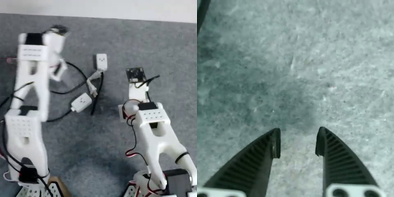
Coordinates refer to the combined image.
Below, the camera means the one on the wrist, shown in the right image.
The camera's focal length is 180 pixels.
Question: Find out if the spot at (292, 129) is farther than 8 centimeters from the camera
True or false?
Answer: true

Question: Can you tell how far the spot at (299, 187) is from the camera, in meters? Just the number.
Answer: 0.144

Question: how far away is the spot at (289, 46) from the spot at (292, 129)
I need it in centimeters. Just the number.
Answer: 6.4

